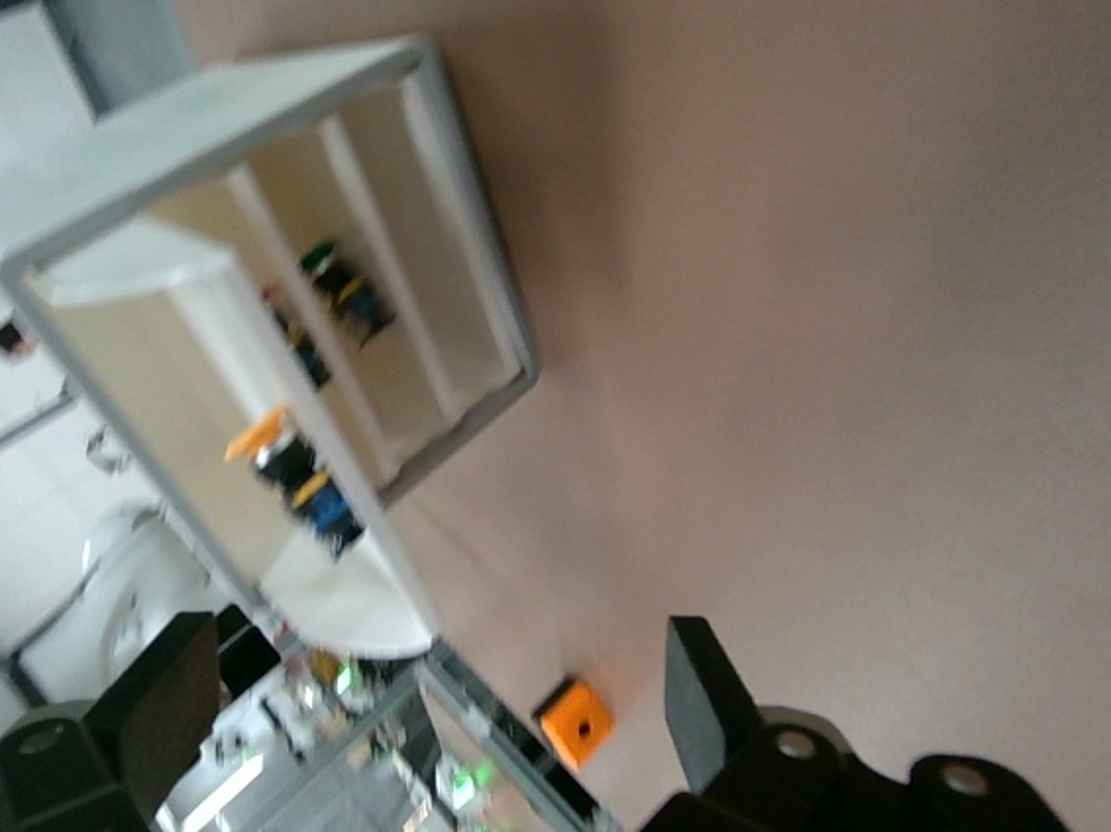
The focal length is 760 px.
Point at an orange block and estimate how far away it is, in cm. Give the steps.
Location: (576, 723)
Edges: (550, 698), (597, 745)
Apparent span = √((597 − 550)² + (745 − 698)²) = 66 px
Physical span ≈ 9.5 cm
Distance from the camera = focal length × physical span ÷ apparent span = 760 × 9.5 ÷ 66 = 109.4 cm
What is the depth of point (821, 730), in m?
0.108
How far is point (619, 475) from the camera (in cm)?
63.4
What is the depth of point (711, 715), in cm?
11.8
